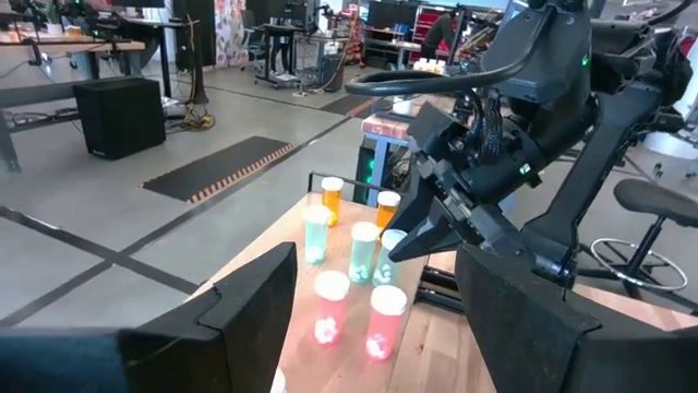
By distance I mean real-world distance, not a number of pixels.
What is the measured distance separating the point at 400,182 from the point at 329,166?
926 millimetres

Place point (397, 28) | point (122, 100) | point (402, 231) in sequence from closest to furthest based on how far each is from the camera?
1. point (402, 231)
2. point (122, 100)
3. point (397, 28)

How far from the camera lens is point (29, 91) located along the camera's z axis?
9.216 feet

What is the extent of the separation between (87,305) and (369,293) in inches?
68.99

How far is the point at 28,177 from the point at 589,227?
164.68 inches

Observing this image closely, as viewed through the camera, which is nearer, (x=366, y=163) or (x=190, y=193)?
(x=366, y=163)

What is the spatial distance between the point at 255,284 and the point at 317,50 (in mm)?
6316

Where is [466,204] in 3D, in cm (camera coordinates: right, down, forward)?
(9.8, 0.5, 30.0)

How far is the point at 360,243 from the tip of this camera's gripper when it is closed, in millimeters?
251

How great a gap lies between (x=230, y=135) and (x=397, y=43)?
10.971 ft

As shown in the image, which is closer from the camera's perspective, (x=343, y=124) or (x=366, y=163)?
(x=366, y=163)

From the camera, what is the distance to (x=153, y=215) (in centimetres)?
230.8

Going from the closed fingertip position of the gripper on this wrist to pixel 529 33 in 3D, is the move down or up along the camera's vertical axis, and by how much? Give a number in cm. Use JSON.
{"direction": "up", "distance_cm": 13.5}

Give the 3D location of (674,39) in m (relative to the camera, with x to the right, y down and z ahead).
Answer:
(0.231, -0.114, 0.250)

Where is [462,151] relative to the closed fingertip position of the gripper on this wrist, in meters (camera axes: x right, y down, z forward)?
(0.083, -0.059, 0.186)

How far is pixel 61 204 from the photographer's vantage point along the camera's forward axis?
2302 mm

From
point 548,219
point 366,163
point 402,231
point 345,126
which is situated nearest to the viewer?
point 402,231

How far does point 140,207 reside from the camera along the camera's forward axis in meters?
2.377

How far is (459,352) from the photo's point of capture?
496 millimetres

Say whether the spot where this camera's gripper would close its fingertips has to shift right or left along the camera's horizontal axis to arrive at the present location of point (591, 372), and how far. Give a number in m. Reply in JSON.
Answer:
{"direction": "right", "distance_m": 0.029}

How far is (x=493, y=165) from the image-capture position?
0.295 meters

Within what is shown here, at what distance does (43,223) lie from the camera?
2.096 m

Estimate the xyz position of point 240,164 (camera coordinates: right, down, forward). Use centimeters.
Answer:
(-100.2, -31.7, 319.4)

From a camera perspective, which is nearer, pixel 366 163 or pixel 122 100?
pixel 366 163

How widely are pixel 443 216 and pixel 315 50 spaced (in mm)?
6204

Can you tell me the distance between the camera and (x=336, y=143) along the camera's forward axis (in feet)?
12.747

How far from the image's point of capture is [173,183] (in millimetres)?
2741
